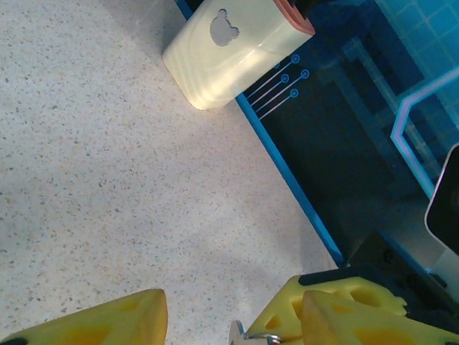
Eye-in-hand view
1. How wide do my fingers need to spread to hold the bear emblem? Tell me briefly.
The estimated width of the bear emblem is 3.3 cm.
2. Can you tell how far the cream container is from the camera? Use a full sentence.
The picture puts the cream container at a depth of 47.9 cm.
3. Depth reading at the bear emblem? Use a full sentence.
From the viewpoint of this photo, the bear emblem is 46.3 cm away.
